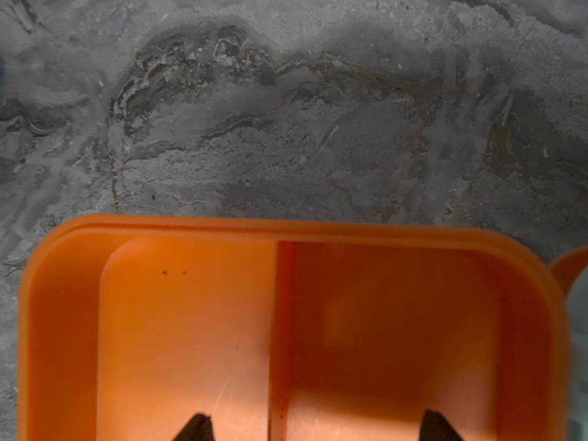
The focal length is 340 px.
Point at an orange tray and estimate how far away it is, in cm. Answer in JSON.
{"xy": [307, 331], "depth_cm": 12.4}
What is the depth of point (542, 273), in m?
0.09
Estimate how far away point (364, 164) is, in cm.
22.3
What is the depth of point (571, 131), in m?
0.21
